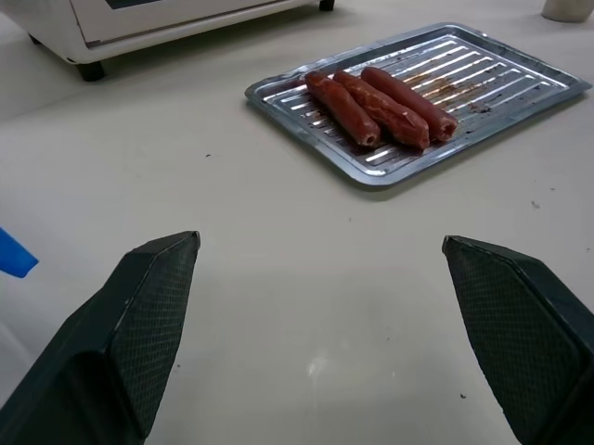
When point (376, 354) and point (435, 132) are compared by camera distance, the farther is point (435, 132).
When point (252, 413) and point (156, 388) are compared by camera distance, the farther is point (252, 413).
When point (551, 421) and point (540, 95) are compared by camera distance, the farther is point (540, 95).
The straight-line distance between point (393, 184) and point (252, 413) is 123 mm.
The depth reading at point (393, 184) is 181 mm.
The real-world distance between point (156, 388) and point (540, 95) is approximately 305 mm.
